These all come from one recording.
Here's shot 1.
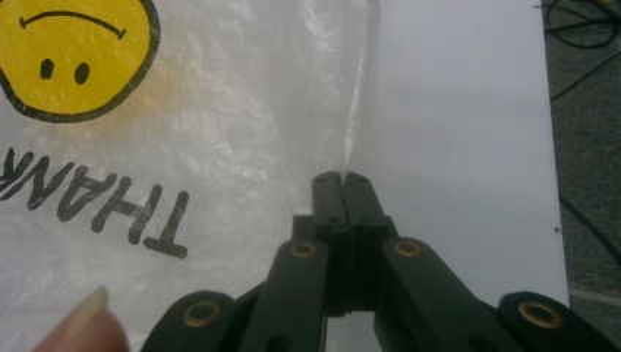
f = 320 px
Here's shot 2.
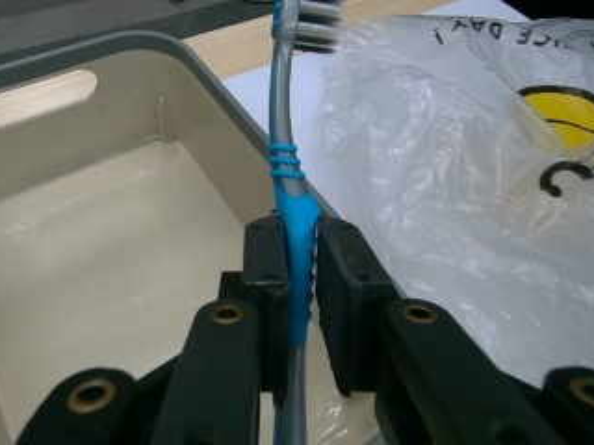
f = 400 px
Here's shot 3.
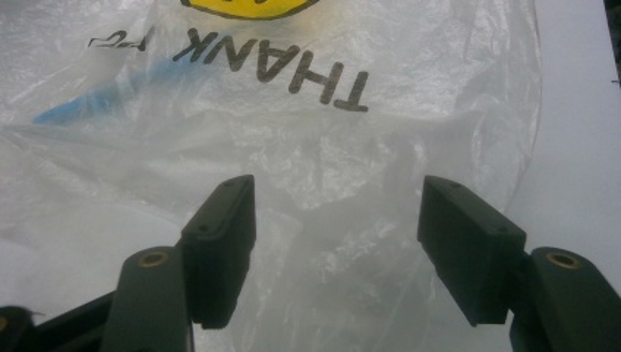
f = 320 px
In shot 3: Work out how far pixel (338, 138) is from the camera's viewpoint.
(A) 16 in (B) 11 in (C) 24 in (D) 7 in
(D)
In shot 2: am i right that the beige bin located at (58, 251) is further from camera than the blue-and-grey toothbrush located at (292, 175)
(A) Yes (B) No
(A)
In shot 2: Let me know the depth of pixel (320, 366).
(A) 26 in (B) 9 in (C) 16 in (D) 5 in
(B)
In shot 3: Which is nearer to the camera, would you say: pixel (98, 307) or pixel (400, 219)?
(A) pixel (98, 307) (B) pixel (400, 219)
(A)
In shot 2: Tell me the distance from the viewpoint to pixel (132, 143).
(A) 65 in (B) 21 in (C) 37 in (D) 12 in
(D)
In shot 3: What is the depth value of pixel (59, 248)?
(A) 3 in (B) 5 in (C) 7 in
(C)
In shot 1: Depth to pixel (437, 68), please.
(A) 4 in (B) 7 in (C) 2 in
(B)
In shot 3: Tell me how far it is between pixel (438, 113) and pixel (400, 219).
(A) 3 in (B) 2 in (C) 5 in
(A)
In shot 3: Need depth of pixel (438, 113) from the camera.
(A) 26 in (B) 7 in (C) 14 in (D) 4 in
(B)
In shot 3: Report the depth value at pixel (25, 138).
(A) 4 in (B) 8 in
(B)
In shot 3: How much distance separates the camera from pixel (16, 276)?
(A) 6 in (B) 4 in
(A)
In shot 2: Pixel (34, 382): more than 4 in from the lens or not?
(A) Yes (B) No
(A)
